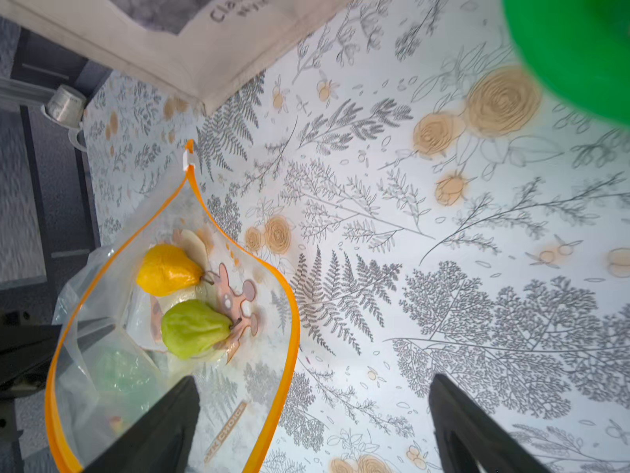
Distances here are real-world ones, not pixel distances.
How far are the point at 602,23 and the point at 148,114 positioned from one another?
52.9 cm

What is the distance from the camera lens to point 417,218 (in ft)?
0.672

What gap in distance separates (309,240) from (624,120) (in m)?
0.214

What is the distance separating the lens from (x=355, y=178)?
0.232 metres

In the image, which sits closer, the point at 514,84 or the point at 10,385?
the point at 514,84

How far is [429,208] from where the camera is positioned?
199mm

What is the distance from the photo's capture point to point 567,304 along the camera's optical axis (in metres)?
0.160

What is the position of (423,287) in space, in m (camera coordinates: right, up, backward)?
(0.084, -0.037, -0.207)

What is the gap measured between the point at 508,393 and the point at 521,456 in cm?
15.4

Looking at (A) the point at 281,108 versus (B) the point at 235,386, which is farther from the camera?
(B) the point at 235,386

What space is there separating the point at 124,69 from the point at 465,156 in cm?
32.3

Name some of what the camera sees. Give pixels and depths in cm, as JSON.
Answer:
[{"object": "green pear", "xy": [193, 327], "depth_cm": 32.4}, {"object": "yellow pear", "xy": [167, 269], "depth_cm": 35.1}]

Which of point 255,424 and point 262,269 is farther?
point 255,424

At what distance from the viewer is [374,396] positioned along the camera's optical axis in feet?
0.788

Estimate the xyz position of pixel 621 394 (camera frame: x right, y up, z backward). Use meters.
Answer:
(0.172, -0.083, -0.150)

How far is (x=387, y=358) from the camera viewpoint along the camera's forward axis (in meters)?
0.230

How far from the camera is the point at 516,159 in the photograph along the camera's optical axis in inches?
6.59

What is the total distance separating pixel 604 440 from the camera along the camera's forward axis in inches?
6.13
